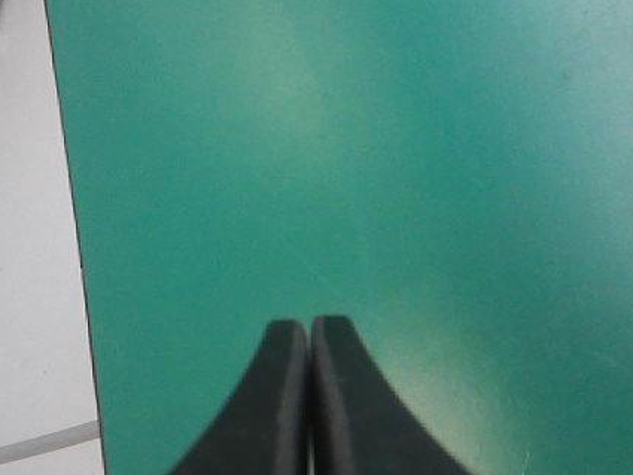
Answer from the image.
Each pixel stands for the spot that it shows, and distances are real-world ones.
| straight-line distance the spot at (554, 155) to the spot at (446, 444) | 15.0 centimetres |
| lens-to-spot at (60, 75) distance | 52.2 centimetres |
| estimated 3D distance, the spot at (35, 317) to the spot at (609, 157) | 132.0 centimetres |
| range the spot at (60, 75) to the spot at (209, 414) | 26.6 centimetres |
